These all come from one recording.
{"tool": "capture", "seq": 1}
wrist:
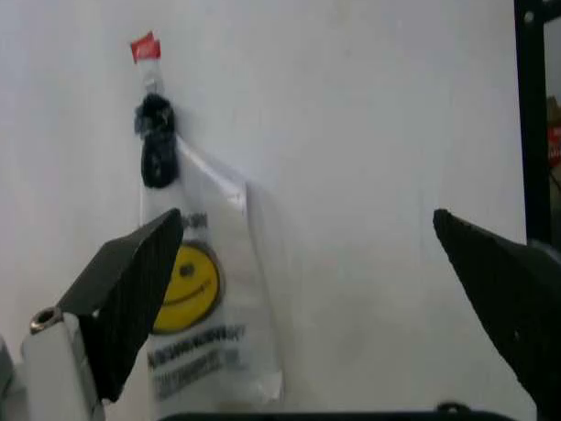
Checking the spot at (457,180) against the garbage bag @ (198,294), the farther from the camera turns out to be the garbage bag @ (198,294).
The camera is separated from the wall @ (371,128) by 41.7cm.
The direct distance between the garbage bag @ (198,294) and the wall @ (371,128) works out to 34.8cm.
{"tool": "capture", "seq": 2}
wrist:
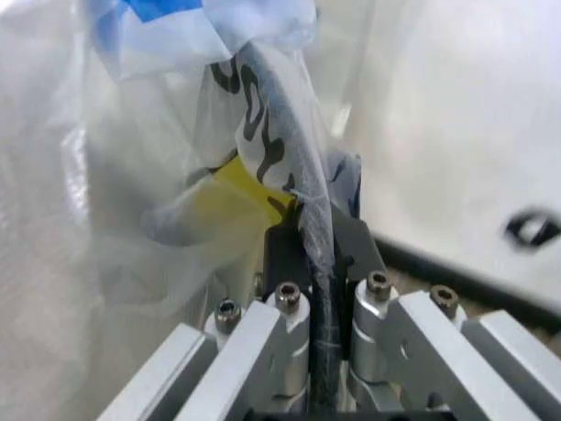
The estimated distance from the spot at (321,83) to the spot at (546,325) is 46.7cm.
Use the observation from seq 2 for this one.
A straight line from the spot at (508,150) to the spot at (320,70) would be 23.1cm long.
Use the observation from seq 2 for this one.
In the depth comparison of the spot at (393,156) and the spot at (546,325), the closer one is the spot at (393,156).
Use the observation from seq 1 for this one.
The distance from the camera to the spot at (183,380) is 50.1cm.
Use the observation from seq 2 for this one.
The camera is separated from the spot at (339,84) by 35.0cm.
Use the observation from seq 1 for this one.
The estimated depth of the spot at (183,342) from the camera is 50.4cm.
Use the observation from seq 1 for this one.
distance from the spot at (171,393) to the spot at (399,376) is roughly 37.4cm
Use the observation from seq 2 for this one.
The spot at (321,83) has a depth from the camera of 35.5cm.
